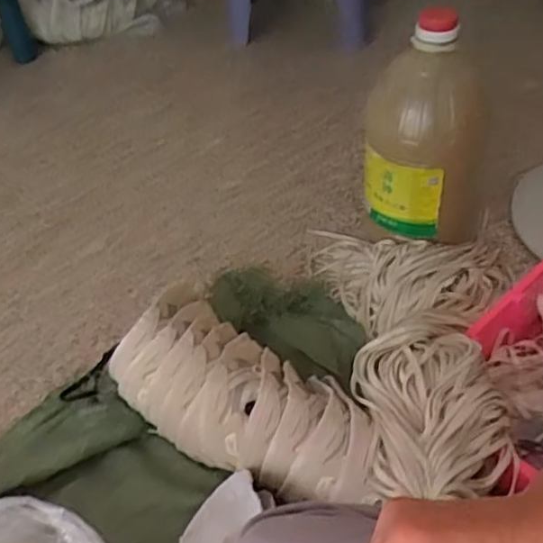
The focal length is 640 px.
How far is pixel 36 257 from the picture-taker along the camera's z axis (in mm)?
1186

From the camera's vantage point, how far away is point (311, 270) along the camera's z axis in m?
1.164

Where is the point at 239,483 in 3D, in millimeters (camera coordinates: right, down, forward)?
(-41, 268, 808)

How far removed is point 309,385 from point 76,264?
53.1cm

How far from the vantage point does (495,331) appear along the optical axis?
3.150 ft

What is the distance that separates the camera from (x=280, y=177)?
133.8 cm

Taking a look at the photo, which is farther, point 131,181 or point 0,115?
point 0,115

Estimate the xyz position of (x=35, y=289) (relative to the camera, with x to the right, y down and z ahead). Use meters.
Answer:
(-0.415, 0.032, 1.137)

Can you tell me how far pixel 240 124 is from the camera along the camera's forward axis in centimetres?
144.8

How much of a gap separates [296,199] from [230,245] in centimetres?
19.7

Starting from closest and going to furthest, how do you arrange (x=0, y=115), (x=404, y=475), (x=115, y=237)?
(x=404, y=475) < (x=115, y=237) < (x=0, y=115)

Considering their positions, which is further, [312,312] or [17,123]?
[17,123]

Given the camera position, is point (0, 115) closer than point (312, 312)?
No

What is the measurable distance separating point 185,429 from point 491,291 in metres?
0.582

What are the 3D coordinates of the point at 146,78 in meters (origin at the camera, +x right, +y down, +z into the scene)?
(-0.316, -0.487, 1.622)

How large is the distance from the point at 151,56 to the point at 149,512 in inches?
43.89

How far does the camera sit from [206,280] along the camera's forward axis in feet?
3.770

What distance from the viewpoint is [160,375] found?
0.857 m

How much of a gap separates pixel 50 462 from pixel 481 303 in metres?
0.688

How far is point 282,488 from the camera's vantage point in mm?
789

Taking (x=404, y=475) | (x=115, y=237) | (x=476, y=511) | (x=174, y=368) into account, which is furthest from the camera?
(x=115, y=237)

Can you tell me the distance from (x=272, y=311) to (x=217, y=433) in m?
0.284

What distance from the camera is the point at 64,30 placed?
1.554 metres
